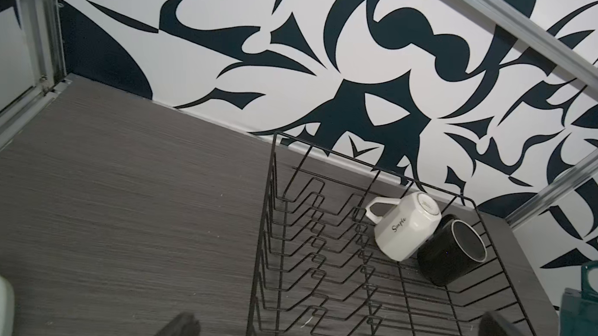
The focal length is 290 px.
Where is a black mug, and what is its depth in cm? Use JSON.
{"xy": [453, 251], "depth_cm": 50.9}
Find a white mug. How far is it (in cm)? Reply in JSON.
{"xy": [409, 222], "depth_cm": 49.5}
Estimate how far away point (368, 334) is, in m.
0.450
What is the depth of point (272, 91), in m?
0.591
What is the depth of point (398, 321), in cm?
48.9
